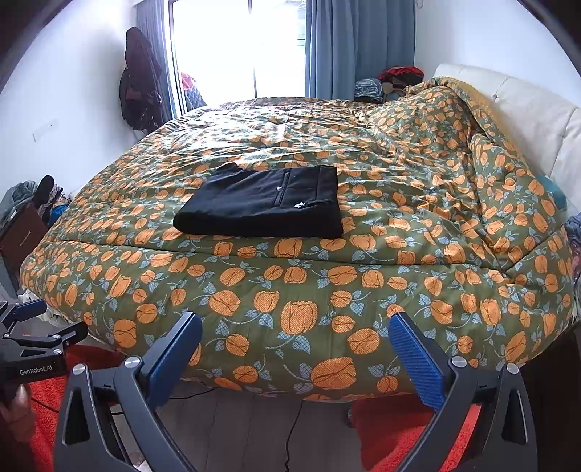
What distance is the quilt at (327, 283) from the camera at? ~31.6 centimetres
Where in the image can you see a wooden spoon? Not in this picture
pixel (415, 110) further than 200 centimetres from cam No
Find the depth of pixel (329, 243). ~37.3 centimetres
